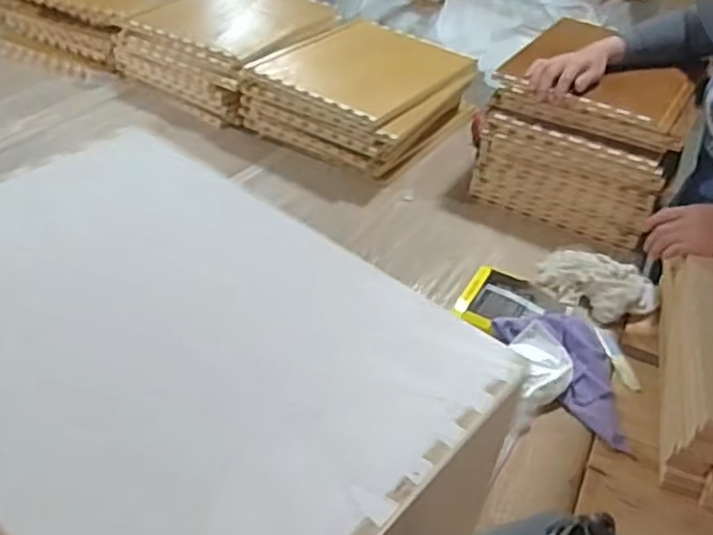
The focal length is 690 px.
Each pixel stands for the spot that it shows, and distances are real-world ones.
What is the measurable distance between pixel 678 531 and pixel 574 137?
55.8cm

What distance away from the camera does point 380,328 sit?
53.8cm

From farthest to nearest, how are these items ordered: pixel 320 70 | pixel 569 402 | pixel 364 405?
pixel 320 70 > pixel 569 402 > pixel 364 405

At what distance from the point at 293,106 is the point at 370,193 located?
7.61 inches

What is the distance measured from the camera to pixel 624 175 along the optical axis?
1.005m

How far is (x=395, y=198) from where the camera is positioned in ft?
3.707

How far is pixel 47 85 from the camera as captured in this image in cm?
132.2

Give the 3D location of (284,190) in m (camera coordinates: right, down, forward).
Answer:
(-0.115, -0.123, 1.113)

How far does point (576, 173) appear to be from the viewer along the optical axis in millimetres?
1040

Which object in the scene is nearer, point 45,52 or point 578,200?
point 578,200

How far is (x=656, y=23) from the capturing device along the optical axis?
3.699 feet

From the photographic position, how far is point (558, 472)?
0.759 m

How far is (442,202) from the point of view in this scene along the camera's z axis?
44.51 inches

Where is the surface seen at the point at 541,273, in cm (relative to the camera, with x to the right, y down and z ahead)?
(26.6, 0.8, 99.2)

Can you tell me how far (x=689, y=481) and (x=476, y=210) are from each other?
0.541 meters

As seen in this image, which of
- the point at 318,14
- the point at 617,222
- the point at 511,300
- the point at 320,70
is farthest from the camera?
the point at 318,14

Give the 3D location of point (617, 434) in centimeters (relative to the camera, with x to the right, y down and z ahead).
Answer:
(30.2, 19.3, 79.6)

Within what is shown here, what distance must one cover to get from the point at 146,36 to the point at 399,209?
0.577 m

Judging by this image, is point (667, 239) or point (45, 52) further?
point (45, 52)

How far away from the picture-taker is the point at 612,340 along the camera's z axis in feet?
3.000

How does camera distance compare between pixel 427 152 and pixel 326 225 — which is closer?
pixel 326 225

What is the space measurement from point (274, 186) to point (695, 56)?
0.719 meters

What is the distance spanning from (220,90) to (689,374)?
891mm
